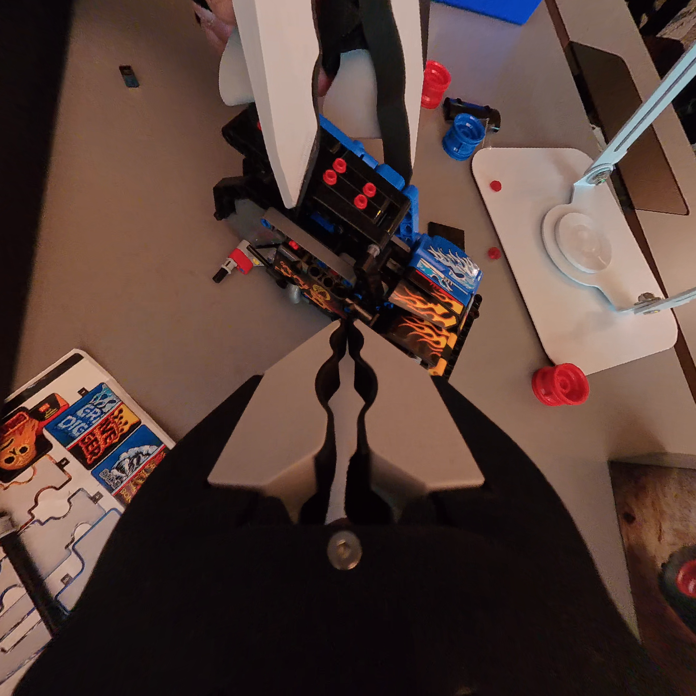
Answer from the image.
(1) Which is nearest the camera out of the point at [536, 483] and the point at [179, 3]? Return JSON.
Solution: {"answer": "point at [536, 483]"}
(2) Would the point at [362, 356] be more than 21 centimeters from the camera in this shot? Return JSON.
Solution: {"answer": false}
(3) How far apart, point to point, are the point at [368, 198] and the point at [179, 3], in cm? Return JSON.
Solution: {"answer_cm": 27.8}
